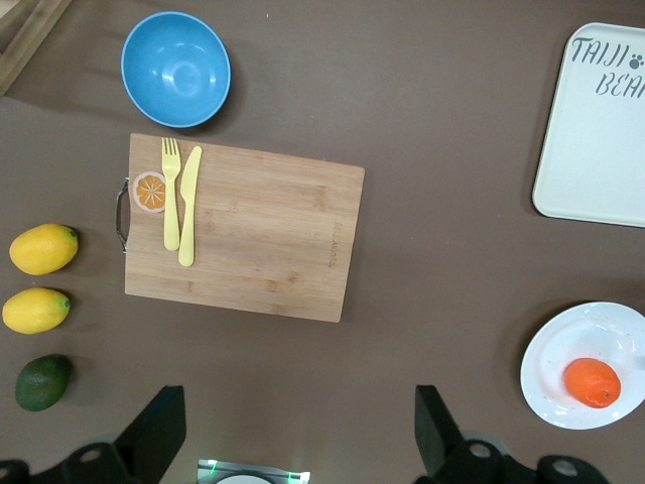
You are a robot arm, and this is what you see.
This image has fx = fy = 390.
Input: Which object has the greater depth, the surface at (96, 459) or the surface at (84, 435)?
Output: the surface at (84, 435)
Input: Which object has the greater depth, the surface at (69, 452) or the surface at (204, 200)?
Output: the surface at (69, 452)
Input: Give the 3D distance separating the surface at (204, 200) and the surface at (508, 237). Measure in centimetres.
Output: 45.8 cm
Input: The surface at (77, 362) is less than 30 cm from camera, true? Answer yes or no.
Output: no
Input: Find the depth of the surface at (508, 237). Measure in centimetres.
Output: 59.5 cm
